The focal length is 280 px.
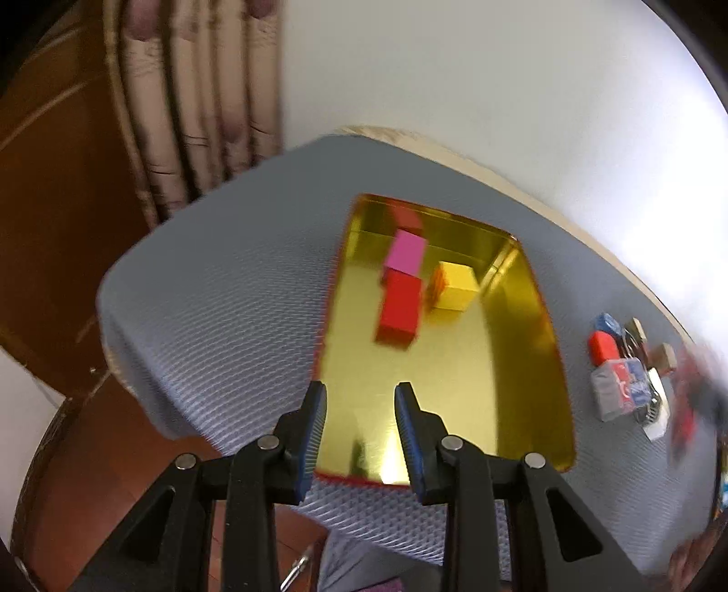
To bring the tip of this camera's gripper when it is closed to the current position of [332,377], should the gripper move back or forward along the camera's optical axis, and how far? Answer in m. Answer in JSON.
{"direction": "forward", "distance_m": 0.071}

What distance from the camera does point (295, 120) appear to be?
616 mm

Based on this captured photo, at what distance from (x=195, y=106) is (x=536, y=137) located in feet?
2.33

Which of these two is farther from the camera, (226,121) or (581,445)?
(226,121)

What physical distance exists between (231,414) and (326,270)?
0.15 meters

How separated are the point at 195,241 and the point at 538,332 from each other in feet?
1.18

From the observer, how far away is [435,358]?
0.725ft

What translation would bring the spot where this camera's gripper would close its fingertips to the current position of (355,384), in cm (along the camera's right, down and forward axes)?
(-0.2, 1.8, 7.1)

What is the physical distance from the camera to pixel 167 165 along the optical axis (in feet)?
1.48

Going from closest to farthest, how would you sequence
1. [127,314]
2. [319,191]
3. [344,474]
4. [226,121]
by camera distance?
[344,474] → [127,314] → [319,191] → [226,121]

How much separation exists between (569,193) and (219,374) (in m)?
0.64

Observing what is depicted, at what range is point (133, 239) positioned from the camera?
56.5 cm

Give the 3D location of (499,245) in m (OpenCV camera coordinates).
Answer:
(0.153, -0.073, 0.271)

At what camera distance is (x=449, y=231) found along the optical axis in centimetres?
27.5

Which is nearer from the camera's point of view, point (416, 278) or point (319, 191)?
point (416, 278)

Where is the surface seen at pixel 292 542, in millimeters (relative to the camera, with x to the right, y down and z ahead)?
(-164, 572, 511)

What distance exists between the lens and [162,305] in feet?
0.72

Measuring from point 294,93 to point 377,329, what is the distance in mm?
694

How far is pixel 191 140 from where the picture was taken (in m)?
0.47

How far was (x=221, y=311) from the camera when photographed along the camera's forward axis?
0.733 ft

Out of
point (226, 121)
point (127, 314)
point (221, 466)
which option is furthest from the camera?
point (226, 121)

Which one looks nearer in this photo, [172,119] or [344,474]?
[344,474]

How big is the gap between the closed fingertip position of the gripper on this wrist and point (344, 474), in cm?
8.0

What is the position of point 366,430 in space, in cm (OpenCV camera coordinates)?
(0.6, 8.1, 18.2)

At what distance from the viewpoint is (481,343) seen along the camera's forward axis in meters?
0.23

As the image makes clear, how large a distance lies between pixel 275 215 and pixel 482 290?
247mm

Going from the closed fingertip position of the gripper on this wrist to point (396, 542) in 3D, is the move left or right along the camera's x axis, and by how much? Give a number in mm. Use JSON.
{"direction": "right", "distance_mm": 25}
